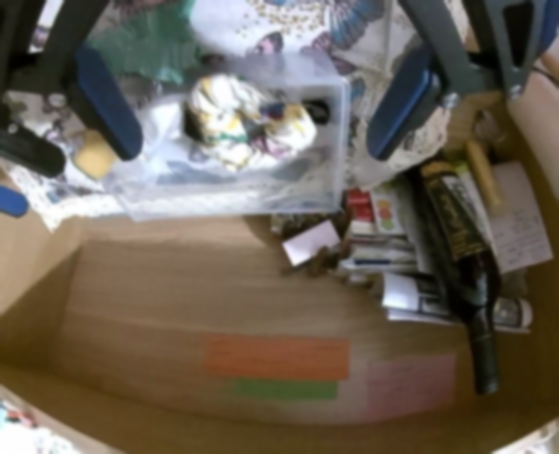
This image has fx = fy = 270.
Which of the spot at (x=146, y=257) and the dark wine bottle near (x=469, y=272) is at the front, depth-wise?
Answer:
the dark wine bottle near (x=469, y=272)
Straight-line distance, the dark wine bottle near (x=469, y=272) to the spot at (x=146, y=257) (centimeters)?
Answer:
48.1 cm
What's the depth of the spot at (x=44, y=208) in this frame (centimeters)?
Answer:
34.7 cm
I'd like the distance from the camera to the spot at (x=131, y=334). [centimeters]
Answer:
37.4 cm
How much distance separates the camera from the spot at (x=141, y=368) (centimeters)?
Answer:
34.5 cm
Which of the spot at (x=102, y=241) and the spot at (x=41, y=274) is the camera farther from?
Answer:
the spot at (x=102, y=241)
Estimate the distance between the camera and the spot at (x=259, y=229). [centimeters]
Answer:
45.4 cm
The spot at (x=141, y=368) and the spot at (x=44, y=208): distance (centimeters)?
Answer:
33.3 cm
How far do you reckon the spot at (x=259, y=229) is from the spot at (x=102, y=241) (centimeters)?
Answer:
32.8 cm
